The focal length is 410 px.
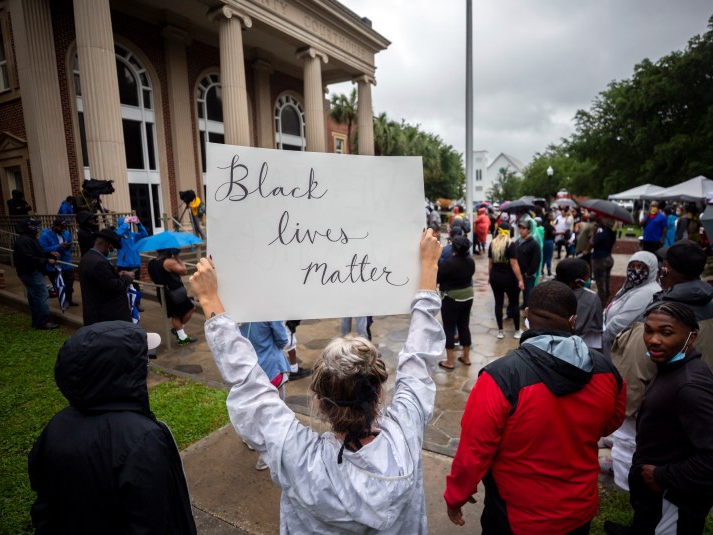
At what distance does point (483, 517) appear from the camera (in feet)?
6.25

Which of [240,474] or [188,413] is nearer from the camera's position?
[240,474]

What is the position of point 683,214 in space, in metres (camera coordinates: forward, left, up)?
(14.69, -12.19, 1.97)

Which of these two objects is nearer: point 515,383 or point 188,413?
point 515,383

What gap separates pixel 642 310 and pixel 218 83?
63.1ft

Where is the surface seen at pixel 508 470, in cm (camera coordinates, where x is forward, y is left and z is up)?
(174, -66, -88)

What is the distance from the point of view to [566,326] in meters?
1.79

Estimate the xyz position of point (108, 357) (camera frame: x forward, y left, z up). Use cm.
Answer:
(143, 85, -31)

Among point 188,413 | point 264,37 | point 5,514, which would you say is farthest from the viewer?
point 264,37

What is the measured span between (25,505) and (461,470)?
3.31 m

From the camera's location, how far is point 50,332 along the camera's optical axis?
7.14m

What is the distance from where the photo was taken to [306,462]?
4.12 ft

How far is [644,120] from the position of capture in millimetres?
25828

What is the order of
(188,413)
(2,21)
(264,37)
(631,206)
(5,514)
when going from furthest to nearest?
(631,206) > (264,37) > (2,21) > (188,413) > (5,514)

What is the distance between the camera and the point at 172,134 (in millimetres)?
16490

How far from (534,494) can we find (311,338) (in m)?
5.56

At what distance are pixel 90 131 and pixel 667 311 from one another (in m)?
12.7

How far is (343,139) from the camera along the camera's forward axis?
32255 millimetres

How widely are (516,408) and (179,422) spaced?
11.8ft

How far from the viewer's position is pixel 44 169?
41.0 feet

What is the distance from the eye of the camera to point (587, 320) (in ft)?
11.7

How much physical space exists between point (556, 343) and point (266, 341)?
2.41 metres

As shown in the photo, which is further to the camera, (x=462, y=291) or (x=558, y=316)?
(x=462, y=291)
